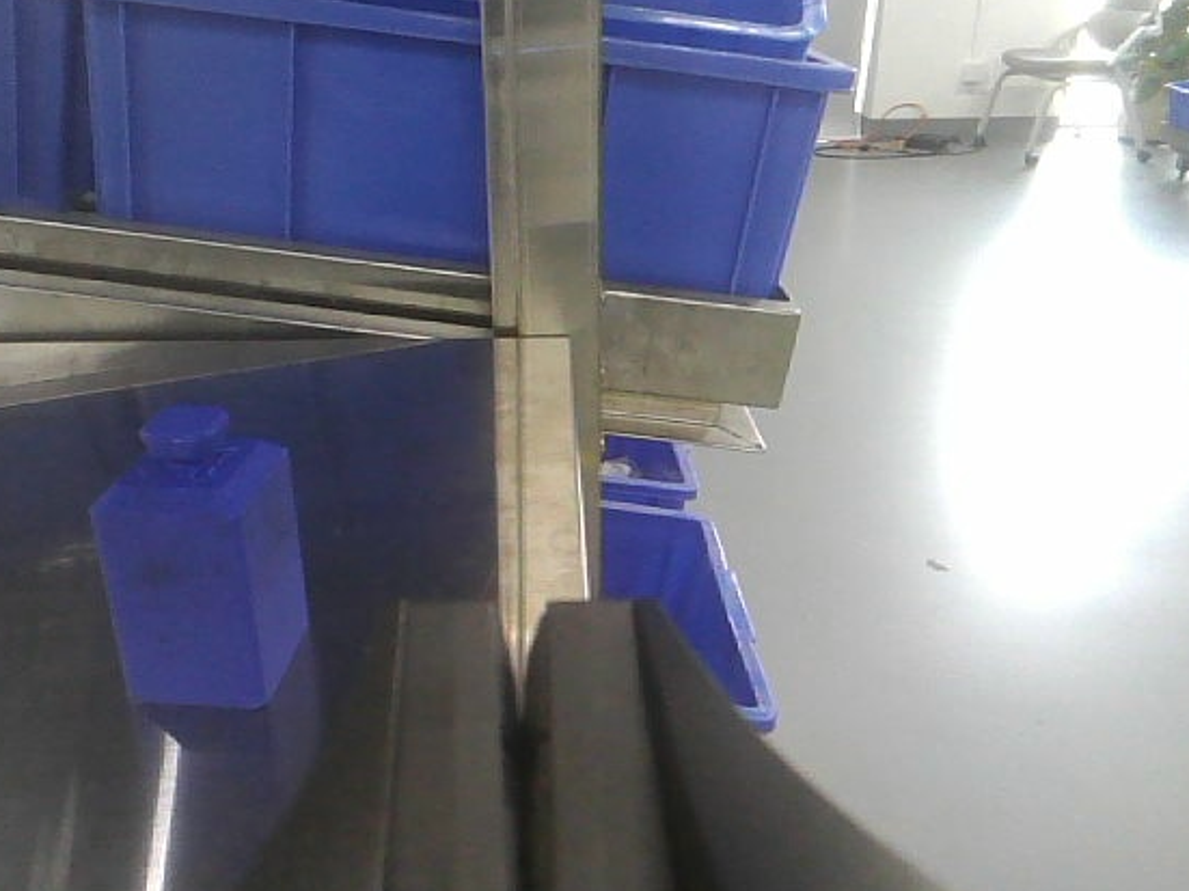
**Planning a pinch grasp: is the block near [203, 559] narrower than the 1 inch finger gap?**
No.

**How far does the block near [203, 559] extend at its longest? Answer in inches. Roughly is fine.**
close to 4 inches

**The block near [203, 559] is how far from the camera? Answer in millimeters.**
Close to 303 millimeters.

